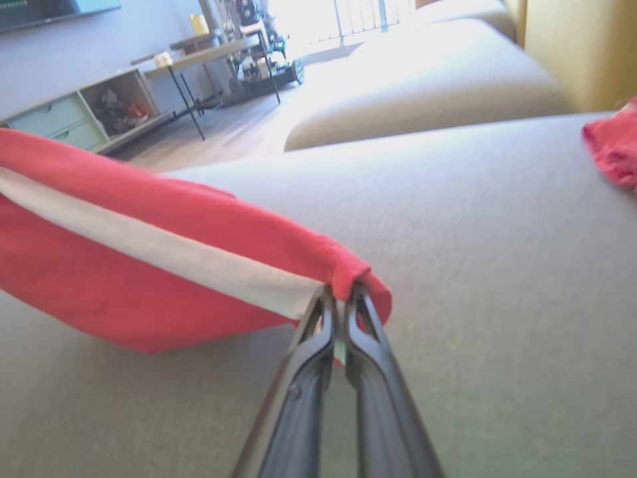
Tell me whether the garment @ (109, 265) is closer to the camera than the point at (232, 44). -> yes
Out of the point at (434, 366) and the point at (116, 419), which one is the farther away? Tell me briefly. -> Farther: the point at (116, 419)
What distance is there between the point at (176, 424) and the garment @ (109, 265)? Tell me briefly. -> It comes to 0.102 meters.
